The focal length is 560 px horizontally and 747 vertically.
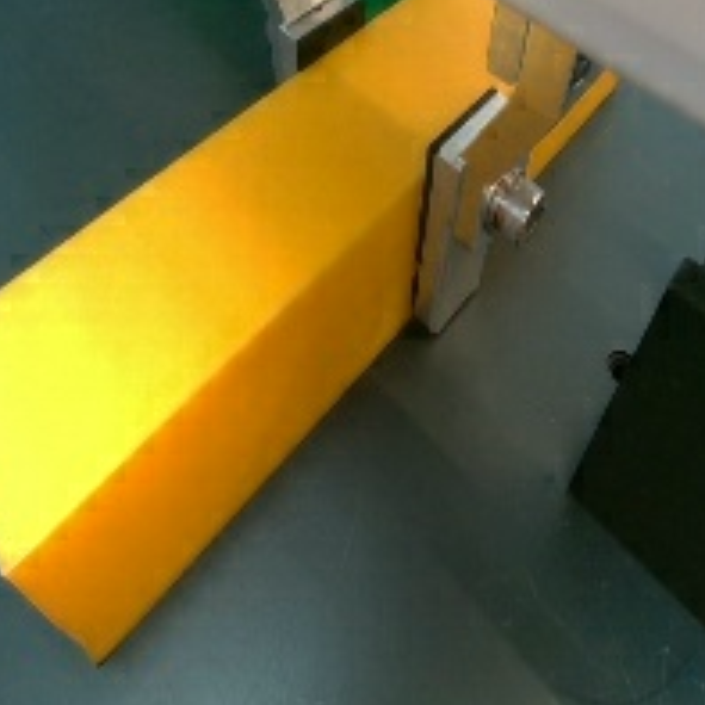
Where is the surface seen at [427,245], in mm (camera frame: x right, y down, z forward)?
(16, -17, 119)

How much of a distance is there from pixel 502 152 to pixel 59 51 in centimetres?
17.1

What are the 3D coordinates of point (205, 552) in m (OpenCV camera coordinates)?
(-0.030, 0.030, 0.113)

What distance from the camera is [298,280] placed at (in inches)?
3.78

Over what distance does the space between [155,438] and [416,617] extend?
0.185ft

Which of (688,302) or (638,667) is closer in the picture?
(688,302)

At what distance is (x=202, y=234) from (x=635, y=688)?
0.328 ft

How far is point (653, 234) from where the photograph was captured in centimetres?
15.8

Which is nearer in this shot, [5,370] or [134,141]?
[5,370]

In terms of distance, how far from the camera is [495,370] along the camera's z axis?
135 millimetres

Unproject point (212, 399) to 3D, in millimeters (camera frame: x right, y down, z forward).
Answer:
(-22, 6, 89)

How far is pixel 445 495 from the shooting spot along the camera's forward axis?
0.120 meters

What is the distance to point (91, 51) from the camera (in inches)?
7.83

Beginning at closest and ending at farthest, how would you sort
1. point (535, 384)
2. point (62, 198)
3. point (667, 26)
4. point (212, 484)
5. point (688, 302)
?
point (667, 26) → point (688, 302) → point (212, 484) → point (535, 384) → point (62, 198)

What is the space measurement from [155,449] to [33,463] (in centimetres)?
1.6

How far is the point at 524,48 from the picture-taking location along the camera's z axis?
9.5 centimetres

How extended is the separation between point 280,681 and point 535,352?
0.082 meters

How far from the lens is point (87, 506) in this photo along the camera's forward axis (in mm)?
77

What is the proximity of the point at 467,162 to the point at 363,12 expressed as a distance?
0.181 feet

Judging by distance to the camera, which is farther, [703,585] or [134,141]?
[134,141]

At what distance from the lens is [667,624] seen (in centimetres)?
10.8

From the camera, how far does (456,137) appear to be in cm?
10.7

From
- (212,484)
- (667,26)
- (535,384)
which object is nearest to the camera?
(667,26)
